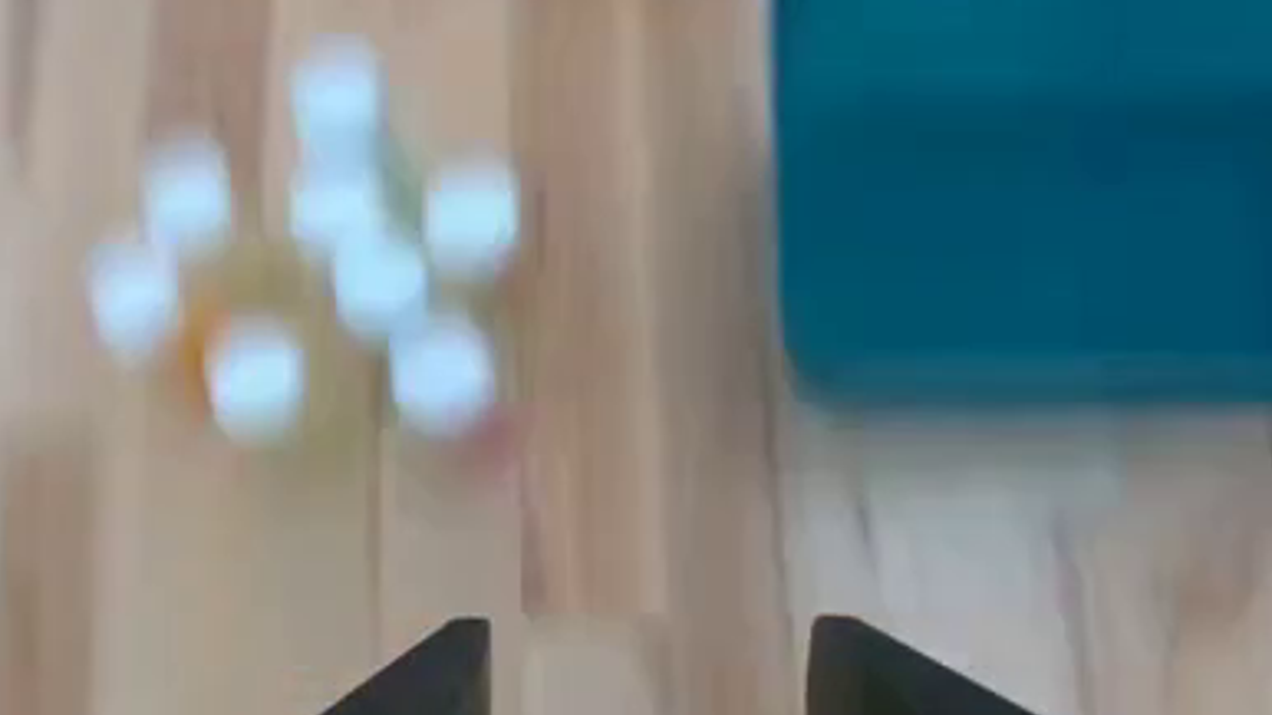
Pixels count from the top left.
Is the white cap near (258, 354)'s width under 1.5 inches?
yep
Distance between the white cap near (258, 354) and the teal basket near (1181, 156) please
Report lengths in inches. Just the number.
11.2
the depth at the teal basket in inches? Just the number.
13.0
